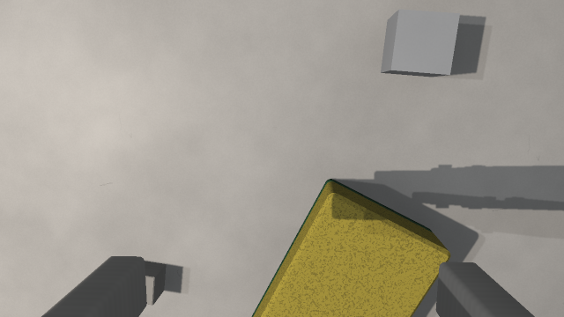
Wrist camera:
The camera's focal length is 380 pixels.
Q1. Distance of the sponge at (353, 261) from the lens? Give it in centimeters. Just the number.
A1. 19.8

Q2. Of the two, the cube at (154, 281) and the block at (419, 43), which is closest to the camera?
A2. block

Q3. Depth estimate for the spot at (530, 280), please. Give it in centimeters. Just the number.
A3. 22.8

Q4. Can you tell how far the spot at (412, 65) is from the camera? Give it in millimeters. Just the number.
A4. 184

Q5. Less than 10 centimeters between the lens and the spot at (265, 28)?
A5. no

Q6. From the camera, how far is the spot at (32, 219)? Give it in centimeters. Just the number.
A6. 24.7

